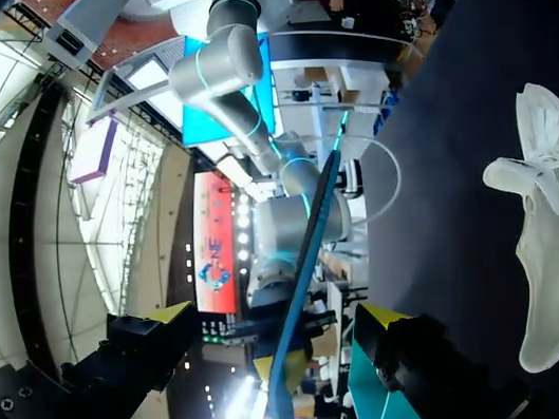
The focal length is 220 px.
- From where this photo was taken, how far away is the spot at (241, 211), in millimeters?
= 6799
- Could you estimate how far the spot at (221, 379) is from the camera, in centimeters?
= 535.7
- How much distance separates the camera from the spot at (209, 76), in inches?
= 13.4
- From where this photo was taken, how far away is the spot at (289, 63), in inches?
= 64.8
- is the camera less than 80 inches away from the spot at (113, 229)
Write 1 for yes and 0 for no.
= 0
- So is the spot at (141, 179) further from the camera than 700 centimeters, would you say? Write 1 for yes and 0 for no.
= 0
